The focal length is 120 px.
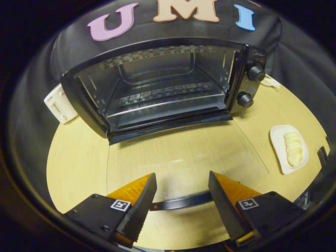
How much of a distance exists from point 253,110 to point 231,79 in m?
0.16

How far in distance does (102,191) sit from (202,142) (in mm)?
248

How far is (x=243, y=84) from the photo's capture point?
16.8 centimetres

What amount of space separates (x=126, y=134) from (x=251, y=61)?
0.904 ft

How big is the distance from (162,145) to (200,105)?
0.13m

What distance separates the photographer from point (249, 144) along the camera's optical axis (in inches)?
7.85

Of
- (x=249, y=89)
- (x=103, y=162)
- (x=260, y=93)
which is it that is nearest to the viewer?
(x=249, y=89)

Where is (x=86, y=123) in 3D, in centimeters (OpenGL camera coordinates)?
(-15.4, 0.8, -18.2)

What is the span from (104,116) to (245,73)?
0.867 ft

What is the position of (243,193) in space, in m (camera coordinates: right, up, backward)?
(0.065, -0.071, -0.072)

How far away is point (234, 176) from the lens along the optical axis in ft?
0.53

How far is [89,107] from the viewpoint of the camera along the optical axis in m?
0.16

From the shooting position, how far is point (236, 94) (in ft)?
0.62

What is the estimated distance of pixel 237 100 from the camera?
0.654ft

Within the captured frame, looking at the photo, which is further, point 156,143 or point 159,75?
point 159,75

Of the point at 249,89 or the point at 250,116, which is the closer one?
the point at 249,89

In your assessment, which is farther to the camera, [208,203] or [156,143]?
[156,143]

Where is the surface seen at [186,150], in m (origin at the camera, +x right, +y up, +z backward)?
(0.034, -0.055, -0.218)

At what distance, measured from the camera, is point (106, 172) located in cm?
20.8

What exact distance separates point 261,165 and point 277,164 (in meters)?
0.05

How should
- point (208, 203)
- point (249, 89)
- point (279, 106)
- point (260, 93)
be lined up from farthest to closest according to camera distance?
point (260, 93) > point (279, 106) > point (249, 89) > point (208, 203)

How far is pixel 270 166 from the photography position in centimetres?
15.1

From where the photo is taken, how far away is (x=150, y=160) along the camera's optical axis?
215 mm
